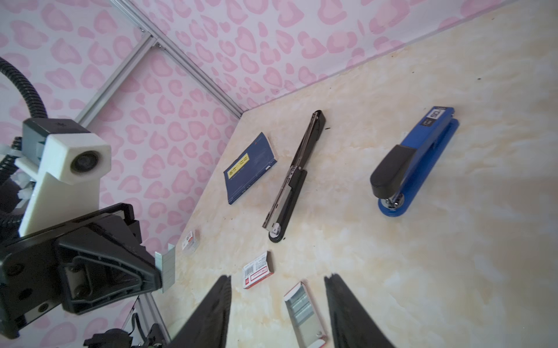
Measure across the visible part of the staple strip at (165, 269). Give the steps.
Real size ≈ 3.2 cm
Opposite edges: (165, 252), (165, 291)
Size in the image = 291 - 252 = 39 px
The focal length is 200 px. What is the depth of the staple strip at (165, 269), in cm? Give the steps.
Distance from the camera = focal length × real size / size in the image = 200 × 3.2 / 39 = 16.4 cm
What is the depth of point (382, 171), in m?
0.239
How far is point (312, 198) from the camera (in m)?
0.377
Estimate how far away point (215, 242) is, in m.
0.526
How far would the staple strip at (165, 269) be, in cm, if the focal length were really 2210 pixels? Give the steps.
Distance from the camera = focal length × real size / size in the image = 2210 × 3.2 / 39 = 181.3 cm
